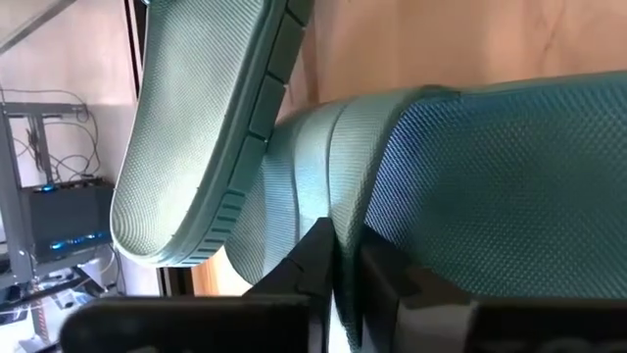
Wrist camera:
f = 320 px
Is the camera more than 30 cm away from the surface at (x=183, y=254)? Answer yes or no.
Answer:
no
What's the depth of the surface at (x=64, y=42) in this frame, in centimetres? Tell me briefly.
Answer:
Measured from the camera, the surface at (x=64, y=42) is 250.1 cm away.
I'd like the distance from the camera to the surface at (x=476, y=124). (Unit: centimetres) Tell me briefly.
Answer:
In camera coordinates, the surface at (x=476, y=124) has a depth of 10.3 cm.
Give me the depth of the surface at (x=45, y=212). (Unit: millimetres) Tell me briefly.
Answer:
The depth of the surface at (x=45, y=212) is 2169 mm.
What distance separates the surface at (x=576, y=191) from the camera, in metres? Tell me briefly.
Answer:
From the viewpoint of this photo, the surface at (x=576, y=191) is 0.092 m away.
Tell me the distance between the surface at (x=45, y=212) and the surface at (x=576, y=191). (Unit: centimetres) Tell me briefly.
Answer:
Measured point to point, the surface at (x=45, y=212) and the surface at (x=576, y=191) are 285.5 cm apart.
